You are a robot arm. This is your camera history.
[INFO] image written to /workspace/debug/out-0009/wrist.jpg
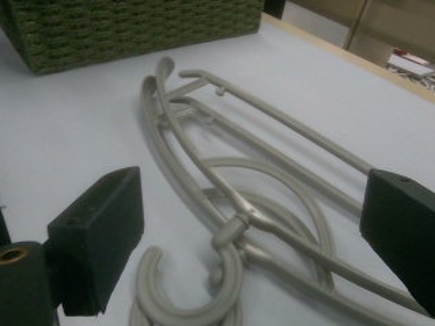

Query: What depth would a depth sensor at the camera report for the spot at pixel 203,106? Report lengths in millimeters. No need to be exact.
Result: 318 mm
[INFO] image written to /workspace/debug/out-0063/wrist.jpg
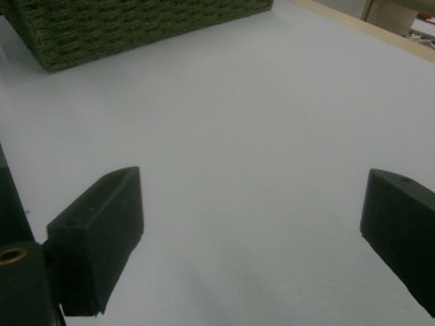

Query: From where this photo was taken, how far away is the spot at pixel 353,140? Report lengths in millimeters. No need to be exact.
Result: 286 mm
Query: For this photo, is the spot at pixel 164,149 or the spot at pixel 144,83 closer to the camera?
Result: The spot at pixel 164,149
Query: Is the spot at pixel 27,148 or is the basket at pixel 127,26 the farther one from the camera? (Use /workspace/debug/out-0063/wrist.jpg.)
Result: The basket at pixel 127,26
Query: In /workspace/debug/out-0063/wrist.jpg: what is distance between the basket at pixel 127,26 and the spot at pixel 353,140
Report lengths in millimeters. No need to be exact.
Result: 308 mm
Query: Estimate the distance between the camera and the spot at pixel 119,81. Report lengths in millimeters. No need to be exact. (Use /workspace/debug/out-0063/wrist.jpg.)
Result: 350 mm
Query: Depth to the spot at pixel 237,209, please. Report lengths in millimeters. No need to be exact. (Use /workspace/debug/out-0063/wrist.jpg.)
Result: 230 mm
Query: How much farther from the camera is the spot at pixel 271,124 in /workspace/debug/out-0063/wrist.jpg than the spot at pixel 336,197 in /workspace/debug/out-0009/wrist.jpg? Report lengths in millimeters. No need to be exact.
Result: 45 mm
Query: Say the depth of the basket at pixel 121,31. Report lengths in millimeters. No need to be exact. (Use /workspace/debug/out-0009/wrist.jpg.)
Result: 391 mm
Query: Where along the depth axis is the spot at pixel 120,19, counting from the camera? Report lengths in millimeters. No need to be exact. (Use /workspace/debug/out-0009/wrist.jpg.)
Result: 381 mm
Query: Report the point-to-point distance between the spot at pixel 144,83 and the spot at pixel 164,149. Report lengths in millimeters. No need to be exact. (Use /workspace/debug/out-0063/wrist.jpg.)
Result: 115 mm
